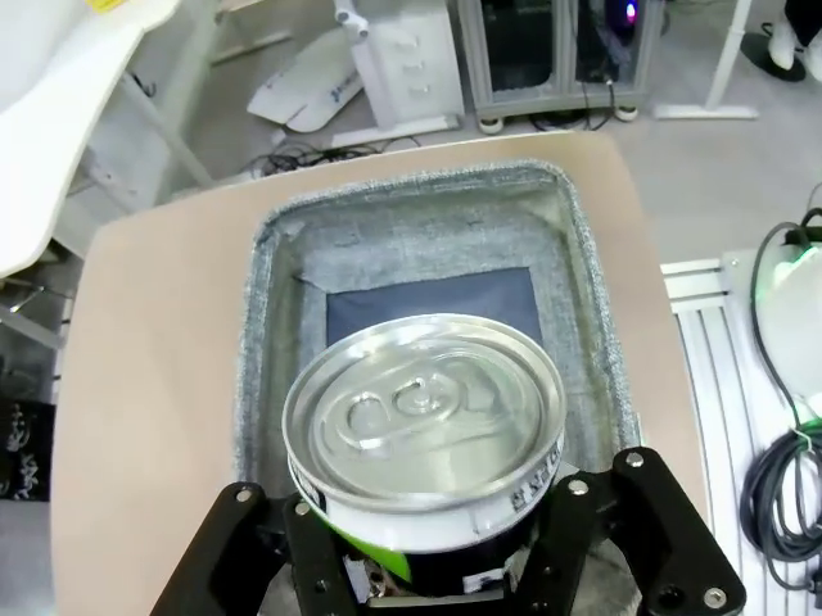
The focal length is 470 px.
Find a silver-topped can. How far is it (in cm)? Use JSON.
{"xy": [424, 443], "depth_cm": 9.2}
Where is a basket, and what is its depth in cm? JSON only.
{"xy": [263, 425], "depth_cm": 27.9}
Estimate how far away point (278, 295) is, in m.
0.322
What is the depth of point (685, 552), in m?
0.072
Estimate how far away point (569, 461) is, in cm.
28.5
